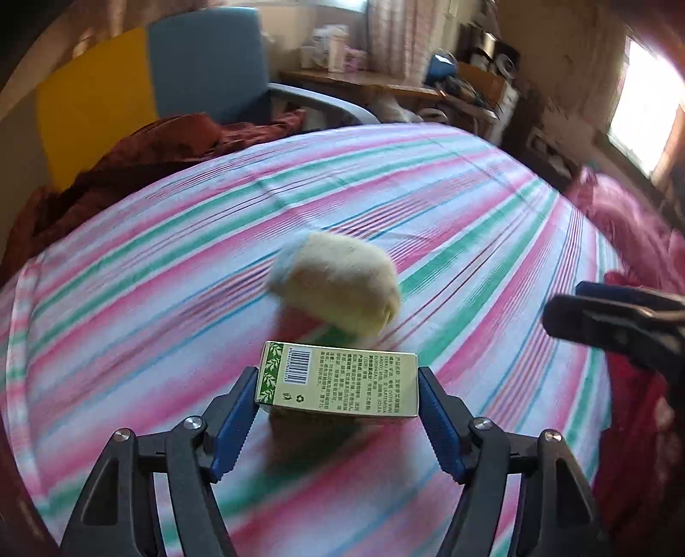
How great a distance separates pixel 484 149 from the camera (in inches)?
17.24

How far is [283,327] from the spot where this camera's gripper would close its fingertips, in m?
0.050

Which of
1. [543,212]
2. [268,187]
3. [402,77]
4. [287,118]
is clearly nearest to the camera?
[268,187]

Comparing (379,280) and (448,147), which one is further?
(448,147)

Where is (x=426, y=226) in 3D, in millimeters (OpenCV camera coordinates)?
(87, -72, 239)

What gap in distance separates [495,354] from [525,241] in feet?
0.591

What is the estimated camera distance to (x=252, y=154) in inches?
11.58

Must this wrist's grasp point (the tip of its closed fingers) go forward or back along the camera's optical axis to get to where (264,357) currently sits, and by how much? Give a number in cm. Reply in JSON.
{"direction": "back", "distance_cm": 1.9}

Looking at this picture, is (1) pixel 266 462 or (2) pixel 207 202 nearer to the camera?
(1) pixel 266 462

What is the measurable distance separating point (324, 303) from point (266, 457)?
90mm

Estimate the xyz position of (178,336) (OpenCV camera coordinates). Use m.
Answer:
(-0.104, 0.024, 0.149)

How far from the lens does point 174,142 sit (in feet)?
1.010

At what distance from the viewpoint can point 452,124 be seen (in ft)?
4.741

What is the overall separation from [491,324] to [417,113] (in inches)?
40.07

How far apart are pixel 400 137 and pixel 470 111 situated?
4.261ft

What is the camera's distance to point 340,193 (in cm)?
25.5

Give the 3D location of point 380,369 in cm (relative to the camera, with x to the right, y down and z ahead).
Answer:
(1.9, 3.0, 11.0)

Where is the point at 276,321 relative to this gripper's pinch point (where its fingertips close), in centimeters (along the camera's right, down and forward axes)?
(-3.8, -2.1, 3.4)

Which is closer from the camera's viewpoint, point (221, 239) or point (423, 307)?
point (423, 307)

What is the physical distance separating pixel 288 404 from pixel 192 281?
0.129m

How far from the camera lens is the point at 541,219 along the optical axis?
0.298m

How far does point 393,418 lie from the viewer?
0.331ft

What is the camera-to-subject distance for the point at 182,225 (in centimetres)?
21.0

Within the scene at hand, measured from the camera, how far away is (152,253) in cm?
18.7

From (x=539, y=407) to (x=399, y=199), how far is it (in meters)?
0.237

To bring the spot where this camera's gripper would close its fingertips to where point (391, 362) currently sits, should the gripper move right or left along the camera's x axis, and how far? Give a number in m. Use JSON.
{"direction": "right", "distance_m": 0.025}

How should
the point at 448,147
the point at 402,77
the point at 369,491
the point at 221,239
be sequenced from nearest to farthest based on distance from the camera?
the point at 369,491 < the point at 221,239 < the point at 448,147 < the point at 402,77
